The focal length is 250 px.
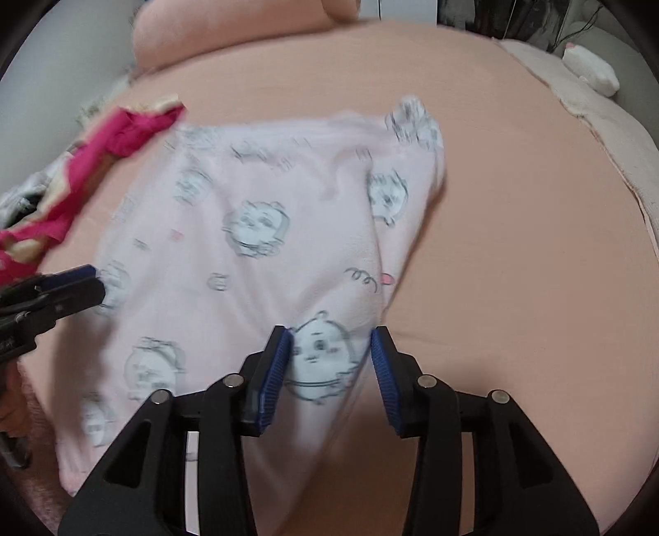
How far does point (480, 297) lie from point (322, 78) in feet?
1.214

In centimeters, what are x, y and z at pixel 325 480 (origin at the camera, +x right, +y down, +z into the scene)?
(0.0, 10.6, 9.6)

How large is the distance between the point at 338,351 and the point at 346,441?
0.160 ft

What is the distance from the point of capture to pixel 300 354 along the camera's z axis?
0.113 metres

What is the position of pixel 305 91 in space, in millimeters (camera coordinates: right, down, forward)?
(-29, -246, 289)

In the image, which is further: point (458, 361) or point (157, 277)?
point (157, 277)

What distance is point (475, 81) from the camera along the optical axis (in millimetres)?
291

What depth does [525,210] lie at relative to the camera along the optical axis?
0.159m

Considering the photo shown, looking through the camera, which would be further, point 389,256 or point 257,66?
point 257,66

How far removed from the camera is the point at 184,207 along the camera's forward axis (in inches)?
7.18

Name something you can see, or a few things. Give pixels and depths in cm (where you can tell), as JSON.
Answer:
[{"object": "white plush toy", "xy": [589, 70]}, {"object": "pink pillow", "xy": [230, 29]}, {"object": "bed", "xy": [515, 247], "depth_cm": 14.5}]

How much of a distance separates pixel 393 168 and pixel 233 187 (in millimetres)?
121

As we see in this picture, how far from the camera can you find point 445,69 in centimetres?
31.6

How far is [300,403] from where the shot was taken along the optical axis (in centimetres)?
10.5

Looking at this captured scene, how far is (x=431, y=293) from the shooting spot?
0.458 ft

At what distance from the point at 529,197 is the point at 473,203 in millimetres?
68

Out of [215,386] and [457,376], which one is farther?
[457,376]

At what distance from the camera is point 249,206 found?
0.170 metres
